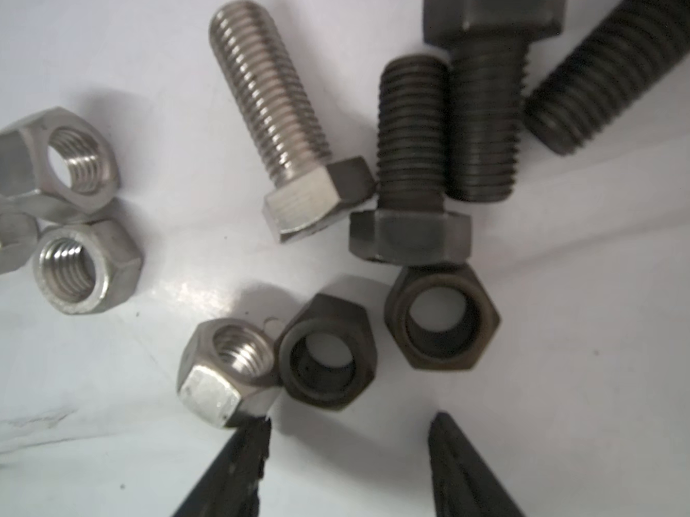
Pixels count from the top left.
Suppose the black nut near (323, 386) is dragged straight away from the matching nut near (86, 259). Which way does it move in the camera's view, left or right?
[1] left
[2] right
2
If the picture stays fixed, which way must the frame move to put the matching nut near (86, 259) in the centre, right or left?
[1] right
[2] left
2
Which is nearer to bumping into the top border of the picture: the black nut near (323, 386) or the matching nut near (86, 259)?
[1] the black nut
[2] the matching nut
2
